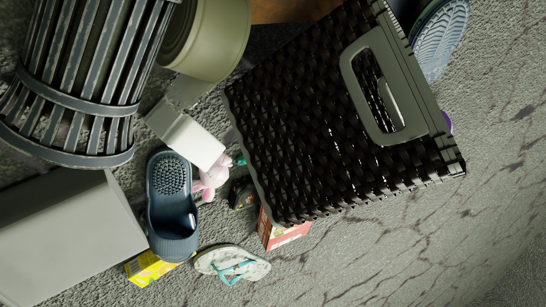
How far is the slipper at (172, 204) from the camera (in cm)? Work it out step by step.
Edge pixels: (170, 148), (170, 262)
Real size parallel to the image plane ≈ 20.7 cm
Apparent size = 262 - 148 = 114 px
Focal length ≈ 390 px
Distance from the camera = focal length * real size / apparent size = 390 * 20.7 / 114 = 70.8 cm
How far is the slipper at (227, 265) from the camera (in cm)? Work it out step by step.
Edge pixels: (202, 251), (260, 279)
Real size parallel to the image plane ≈ 16.2 cm
Apparent size = sqrt((260 - 202)^2 + (279 - 251)^2) = 64 px
Distance from the camera = focal length * real size / apparent size = 390 * 16.2 / 64 = 98.7 cm
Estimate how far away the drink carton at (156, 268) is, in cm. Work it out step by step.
Edge pixels: (141, 288), (183, 262)
Real size parallel to the image plane ≈ 10.2 cm
Apparent size = sqrt((183 - 141)^2 + (288 - 262)^2) = 49 px
Distance from the camera = focal length * real size / apparent size = 390 * 10.2 / 49 = 81.2 cm
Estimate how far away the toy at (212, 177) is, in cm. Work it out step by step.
Edge pixels: (224, 152), (195, 192)
Real size parallel to the image plane ≈ 9.3 cm
Apparent size = sqrt((224 - 195)^2 + (192 - 152)^2) = 49 px
Distance from the camera = focal length * real size / apparent size = 390 * 9.3 / 49 = 74.0 cm
